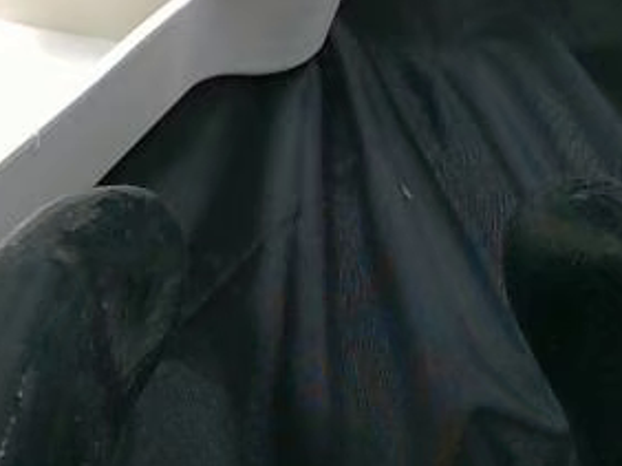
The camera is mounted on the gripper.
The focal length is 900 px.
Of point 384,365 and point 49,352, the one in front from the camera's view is point 49,352.
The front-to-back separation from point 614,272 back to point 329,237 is 10 centimetres.
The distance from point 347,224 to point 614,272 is 11 centimetres.
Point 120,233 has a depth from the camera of 9 centimetres.
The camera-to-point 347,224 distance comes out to 18 centimetres.
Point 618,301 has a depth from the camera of 8 centimetres.
